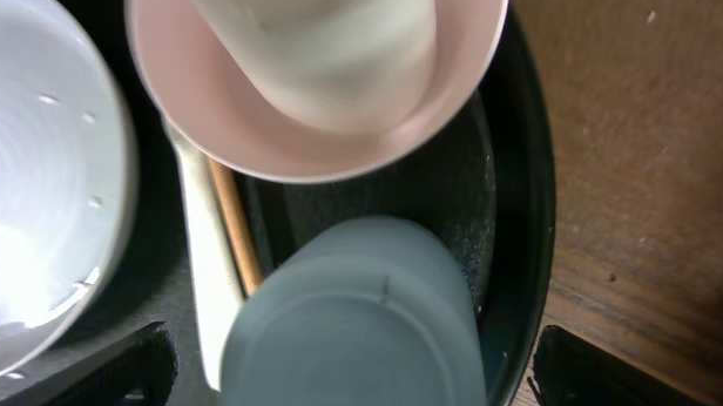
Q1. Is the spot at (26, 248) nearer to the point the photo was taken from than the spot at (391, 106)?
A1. no

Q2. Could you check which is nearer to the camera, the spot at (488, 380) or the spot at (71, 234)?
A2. the spot at (488, 380)

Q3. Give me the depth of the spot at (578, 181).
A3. about 15.7 centimeters

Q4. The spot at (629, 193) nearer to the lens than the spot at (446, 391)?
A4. no

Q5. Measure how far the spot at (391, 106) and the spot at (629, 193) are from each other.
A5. about 10.9 centimeters

